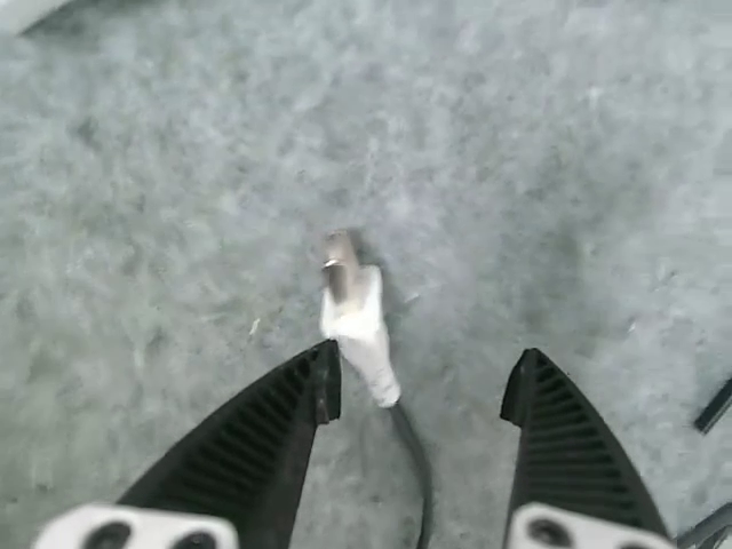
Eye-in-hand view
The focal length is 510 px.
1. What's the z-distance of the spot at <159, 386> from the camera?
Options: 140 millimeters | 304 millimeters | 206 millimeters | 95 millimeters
140 millimeters
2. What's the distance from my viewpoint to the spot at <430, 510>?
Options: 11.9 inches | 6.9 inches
6.9 inches
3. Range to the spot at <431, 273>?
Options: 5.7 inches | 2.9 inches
5.7 inches
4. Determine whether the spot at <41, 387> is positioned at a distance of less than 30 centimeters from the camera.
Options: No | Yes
Yes
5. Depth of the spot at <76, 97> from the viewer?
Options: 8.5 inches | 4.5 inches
4.5 inches
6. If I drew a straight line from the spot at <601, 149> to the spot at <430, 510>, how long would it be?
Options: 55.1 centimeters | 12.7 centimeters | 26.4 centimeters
12.7 centimeters
